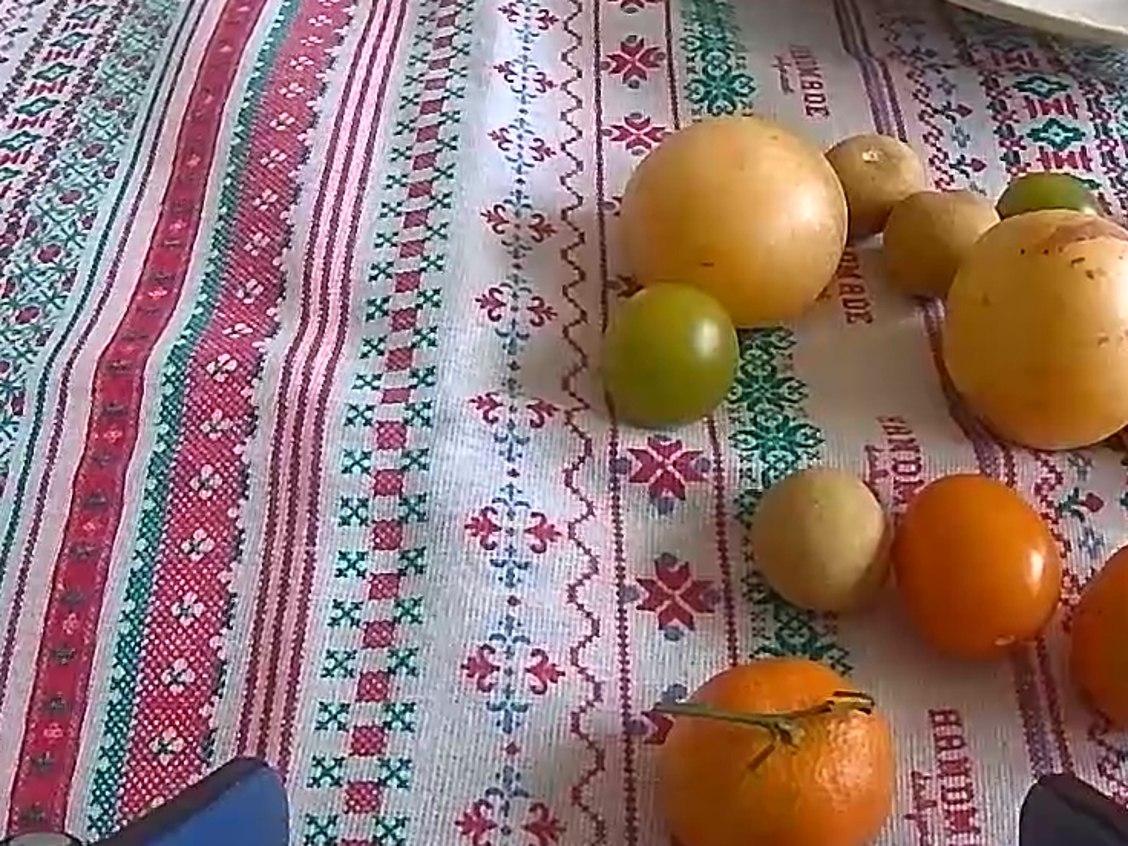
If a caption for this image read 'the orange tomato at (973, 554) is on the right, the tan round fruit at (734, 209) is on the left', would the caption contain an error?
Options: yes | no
no
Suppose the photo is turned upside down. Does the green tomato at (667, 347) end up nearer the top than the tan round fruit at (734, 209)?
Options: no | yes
yes
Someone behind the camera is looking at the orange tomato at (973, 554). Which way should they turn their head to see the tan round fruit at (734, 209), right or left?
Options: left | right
left
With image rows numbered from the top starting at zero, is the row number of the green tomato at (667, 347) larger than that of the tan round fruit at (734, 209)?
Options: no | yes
yes
